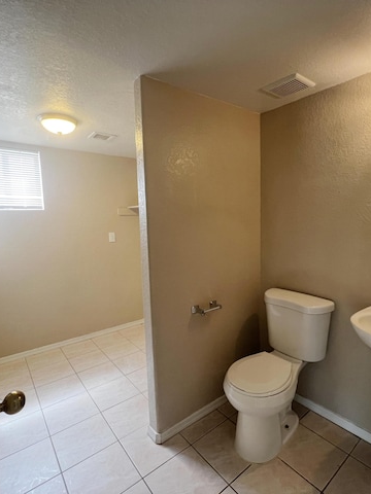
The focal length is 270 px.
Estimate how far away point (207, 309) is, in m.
1.788
